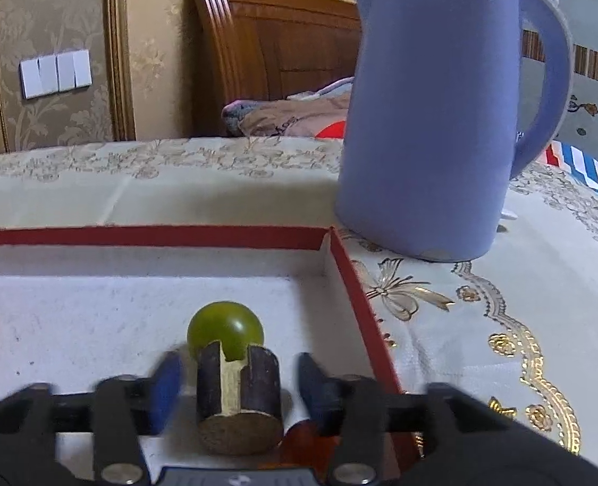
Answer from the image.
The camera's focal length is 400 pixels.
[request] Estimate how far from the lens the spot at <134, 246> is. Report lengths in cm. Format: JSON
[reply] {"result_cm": 22.4}
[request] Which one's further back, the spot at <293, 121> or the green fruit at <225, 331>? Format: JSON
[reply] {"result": "spot at <293, 121>"}
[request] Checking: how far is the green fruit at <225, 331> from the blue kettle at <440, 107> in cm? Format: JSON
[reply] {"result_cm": 20.4}
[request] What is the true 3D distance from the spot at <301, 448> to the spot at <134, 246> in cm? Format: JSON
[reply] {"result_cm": 15.9}
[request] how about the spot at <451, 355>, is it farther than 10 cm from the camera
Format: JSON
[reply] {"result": true}
